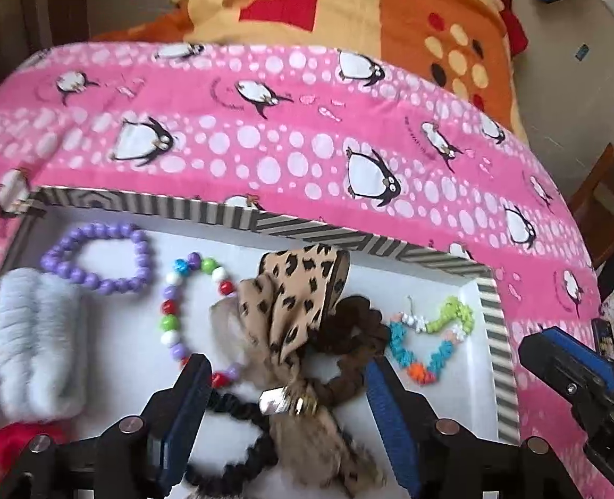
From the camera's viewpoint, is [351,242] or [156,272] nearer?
[156,272]

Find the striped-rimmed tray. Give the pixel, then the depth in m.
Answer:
(499, 321), 0.208 m

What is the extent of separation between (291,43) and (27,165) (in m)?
0.283

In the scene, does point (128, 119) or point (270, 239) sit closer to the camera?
point (270, 239)

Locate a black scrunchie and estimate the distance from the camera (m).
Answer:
(233, 443), 0.149 m

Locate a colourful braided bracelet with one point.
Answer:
[430,337]

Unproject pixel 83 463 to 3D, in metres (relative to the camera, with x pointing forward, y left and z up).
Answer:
(0.055, 0.057, -0.053)

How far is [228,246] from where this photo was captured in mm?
209

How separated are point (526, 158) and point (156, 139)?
0.461 metres

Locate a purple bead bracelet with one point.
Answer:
(100, 257)

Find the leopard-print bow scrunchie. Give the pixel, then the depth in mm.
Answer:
(292, 305), 154 mm

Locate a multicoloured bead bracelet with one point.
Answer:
[180,310]

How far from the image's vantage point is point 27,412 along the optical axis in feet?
0.319

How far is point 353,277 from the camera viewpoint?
225mm

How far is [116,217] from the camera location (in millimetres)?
184

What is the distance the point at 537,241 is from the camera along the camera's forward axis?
319 mm

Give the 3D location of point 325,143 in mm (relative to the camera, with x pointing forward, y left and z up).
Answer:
(271, -17, 91)

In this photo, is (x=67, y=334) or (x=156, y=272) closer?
(x=67, y=334)

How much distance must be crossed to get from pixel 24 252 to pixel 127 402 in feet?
0.369

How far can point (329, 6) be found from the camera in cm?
31.7

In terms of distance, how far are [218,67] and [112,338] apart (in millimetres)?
270

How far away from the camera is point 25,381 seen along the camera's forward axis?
0.329 ft

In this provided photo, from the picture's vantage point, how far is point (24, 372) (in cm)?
10.2
